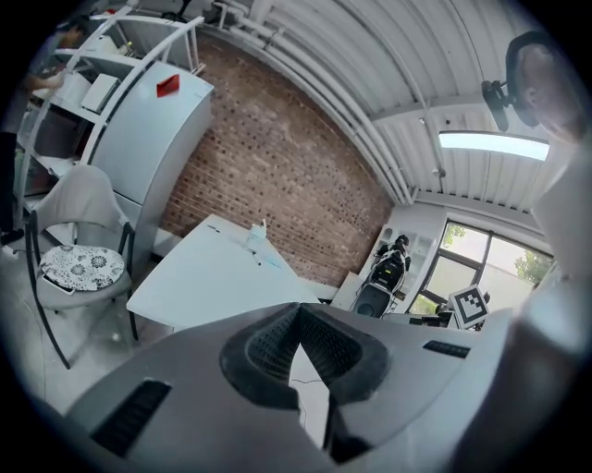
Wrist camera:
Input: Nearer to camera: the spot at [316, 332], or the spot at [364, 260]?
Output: The spot at [316, 332]
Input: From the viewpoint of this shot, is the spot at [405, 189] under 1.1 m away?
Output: No
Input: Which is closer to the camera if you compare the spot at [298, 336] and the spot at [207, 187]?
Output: The spot at [298, 336]
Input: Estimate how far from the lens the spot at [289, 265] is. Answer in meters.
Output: About 1.9 m
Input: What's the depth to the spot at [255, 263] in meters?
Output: About 0.7 m
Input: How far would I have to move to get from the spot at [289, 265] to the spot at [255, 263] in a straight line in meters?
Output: About 1.3 m
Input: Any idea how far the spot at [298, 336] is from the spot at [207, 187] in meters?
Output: About 1.5 m
